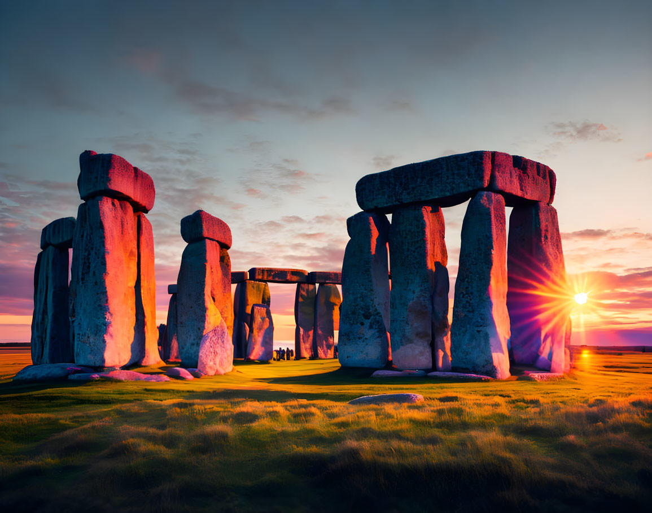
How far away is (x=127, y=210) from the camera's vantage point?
1172cm

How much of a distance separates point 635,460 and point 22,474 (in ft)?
16.7

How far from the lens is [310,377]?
13.1 metres

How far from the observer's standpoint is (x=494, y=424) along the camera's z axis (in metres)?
5.16

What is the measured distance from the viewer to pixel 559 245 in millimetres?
13273

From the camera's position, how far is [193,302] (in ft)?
41.8

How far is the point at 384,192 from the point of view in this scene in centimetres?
1334

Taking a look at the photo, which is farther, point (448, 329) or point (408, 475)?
point (448, 329)

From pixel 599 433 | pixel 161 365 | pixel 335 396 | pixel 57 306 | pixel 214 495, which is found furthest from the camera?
pixel 57 306

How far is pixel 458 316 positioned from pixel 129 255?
8.33m

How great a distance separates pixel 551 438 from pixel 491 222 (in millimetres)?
7354

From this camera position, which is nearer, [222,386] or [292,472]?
[292,472]

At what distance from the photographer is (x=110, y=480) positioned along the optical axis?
145 inches

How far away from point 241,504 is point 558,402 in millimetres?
5342

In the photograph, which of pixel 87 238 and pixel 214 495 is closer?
pixel 214 495

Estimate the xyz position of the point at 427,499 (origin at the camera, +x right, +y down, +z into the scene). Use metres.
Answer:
(0.73, 1.75, 3.35)

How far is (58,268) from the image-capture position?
49.6 feet

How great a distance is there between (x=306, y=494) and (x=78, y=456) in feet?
7.86

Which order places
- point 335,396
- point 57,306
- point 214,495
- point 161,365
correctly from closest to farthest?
point 214,495 → point 335,396 → point 161,365 → point 57,306

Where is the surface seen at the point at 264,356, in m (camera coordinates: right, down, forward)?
(-2.88, 4.67, 21.80)

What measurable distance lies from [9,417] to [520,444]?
6.21 metres

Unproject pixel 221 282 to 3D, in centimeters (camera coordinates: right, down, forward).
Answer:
(-325, 79, 1440)

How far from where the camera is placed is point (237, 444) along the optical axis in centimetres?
461
